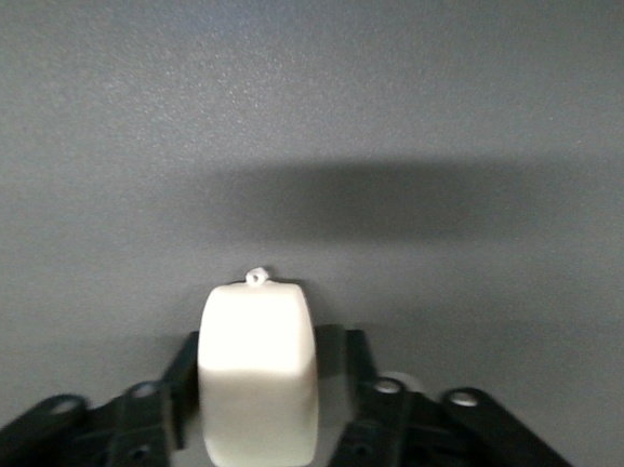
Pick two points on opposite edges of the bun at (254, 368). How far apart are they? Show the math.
Physical size ≈ 3.7 cm
Endpoints: (198, 368), (317, 368)
Apparent size = 317 - 198 = 119 px
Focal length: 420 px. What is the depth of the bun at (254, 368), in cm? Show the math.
Depth = focal length · physical size / apparent size = 420 · 3.7 / 119 = 13.1 cm
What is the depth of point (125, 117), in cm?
14.8
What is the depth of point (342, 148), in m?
0.15
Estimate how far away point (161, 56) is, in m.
0.14
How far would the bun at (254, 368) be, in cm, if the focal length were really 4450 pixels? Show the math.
Depth = focal length · physical size / apparent size = 4450 · 3.7 / 119 = 138.4 cm
